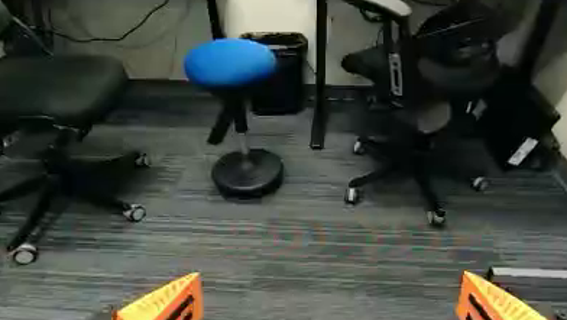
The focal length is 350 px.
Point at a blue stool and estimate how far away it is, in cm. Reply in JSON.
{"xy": [226, 65], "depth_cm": 115.5}
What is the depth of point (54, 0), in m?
1.945
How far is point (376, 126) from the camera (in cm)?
201.2
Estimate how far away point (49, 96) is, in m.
1.048
